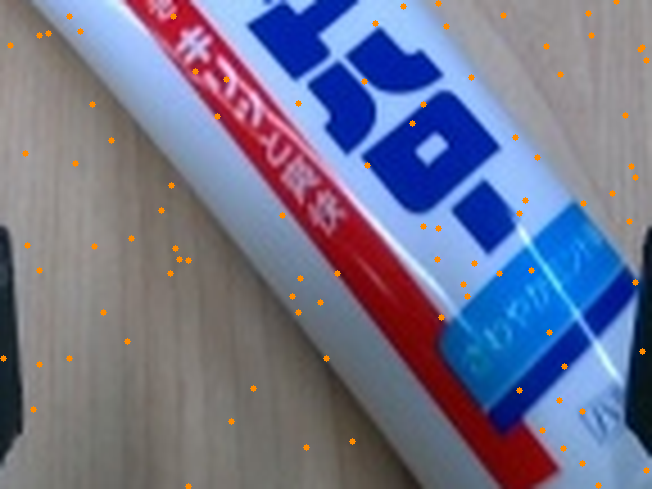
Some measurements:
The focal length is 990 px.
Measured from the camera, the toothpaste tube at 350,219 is 127 millimetres away.
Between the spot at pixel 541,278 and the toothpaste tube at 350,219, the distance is 25 millimetres.
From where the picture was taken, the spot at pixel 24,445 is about 139 millimetres away.
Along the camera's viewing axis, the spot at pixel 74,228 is 149 millimetres out.
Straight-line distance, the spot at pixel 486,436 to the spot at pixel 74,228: 68 millimetres.
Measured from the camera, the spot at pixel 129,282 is 149 millimetres away.
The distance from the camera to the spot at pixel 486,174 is 130 millimetres.
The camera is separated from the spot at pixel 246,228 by 136 millimetres.
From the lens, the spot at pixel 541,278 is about 127 millimetres away.
